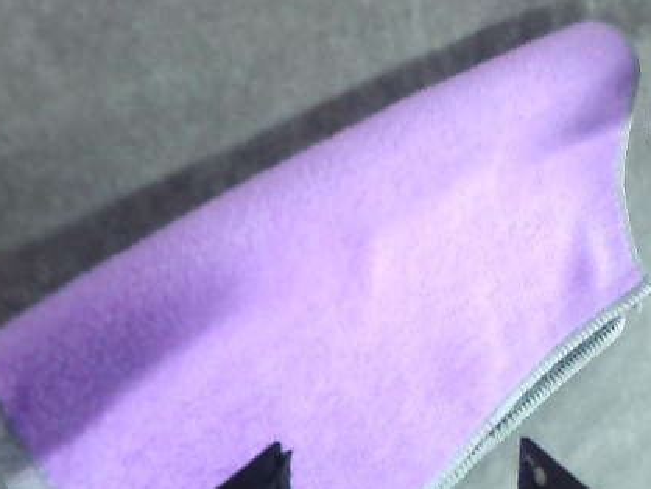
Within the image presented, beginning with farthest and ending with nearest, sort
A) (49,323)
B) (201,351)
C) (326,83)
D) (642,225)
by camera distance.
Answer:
(642,225) → (326,83) → (201,351) → (49,323)

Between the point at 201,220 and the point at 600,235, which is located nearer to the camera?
the point at 201,220

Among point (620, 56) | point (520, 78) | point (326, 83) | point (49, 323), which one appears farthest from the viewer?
point (620, 56)

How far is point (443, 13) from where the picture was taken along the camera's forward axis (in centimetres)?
23.1

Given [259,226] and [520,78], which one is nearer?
[259,226]

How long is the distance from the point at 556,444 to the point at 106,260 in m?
0.198

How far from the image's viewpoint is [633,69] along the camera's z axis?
0.873 feet

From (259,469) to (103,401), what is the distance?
49mm

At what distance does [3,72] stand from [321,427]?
11.2cm

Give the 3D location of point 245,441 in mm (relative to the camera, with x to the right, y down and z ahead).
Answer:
(-20, 48, 173)

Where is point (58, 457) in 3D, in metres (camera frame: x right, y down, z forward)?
(-0.051, 0.041, 0.140)

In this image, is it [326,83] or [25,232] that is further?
[326,83]

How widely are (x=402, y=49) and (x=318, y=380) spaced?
0.344ft

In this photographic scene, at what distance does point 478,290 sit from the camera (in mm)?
233

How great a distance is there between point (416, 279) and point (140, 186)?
0.084 m

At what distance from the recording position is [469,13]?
0.239 meters

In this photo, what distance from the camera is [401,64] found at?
0.221 m

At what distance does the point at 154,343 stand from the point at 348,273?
5.8cm

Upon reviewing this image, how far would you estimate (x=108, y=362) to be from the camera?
0.483 ft

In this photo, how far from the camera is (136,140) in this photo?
0.562ft

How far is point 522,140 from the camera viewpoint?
0.233 m

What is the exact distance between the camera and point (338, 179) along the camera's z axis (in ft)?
0.604

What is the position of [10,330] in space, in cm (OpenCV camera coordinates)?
(-5.9, 1.6, 14.0)
